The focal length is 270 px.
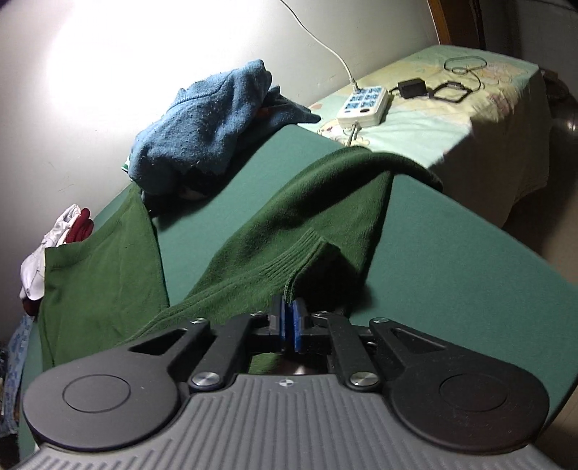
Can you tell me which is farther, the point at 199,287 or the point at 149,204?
the point at 149,204

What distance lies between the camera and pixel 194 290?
0.740ft

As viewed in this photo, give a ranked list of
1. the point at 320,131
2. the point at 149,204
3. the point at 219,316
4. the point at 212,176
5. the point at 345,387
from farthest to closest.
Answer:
the point at 320,131 → the point at 149,204 → the point at 212,176 → the point at 219,316 → the point at 345,387

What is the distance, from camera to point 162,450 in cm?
3.3

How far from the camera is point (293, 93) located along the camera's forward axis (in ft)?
2.37

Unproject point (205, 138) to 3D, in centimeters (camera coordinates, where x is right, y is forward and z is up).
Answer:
(-10.7, 33.3, 12.9)

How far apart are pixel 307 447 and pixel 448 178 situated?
0.51 metres

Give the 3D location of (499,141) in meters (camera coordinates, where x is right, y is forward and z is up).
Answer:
(0.514, 0.468, 0.225)

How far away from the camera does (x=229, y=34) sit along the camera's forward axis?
55.9cm

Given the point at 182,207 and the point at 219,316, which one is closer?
the point at 219,316

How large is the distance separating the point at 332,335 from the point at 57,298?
21.91 inches

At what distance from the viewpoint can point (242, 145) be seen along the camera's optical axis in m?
0.39

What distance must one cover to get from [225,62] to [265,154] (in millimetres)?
442

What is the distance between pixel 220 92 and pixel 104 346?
1.233 ft

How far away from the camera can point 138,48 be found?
0.48 m

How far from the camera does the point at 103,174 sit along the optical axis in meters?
0.60

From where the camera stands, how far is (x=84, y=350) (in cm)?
25.1

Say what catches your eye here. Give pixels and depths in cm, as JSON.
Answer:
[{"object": "blue sweater", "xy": [217, 119], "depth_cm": 35.0}, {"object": "sleeve", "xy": [325, 203], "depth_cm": 22.7}, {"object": "power strip", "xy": [363, 103], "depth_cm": 55.7}]
